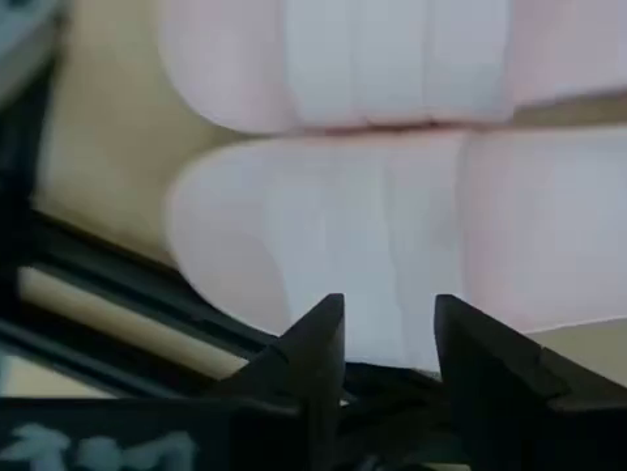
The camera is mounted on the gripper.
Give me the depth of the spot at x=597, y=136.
The depth is 15.0 centimetres.
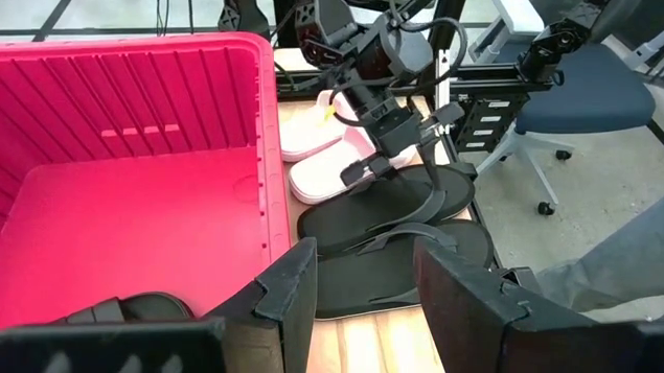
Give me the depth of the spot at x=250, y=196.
The depth is 53.9 centimetres.
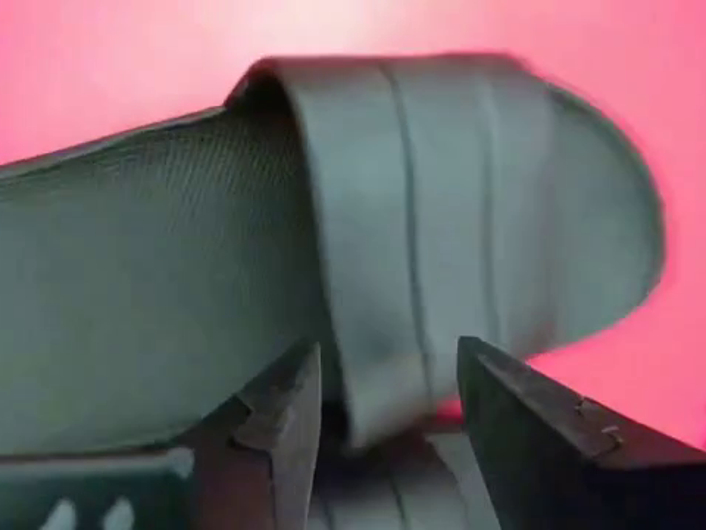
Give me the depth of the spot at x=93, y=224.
The depth is 13.0 centimetres.
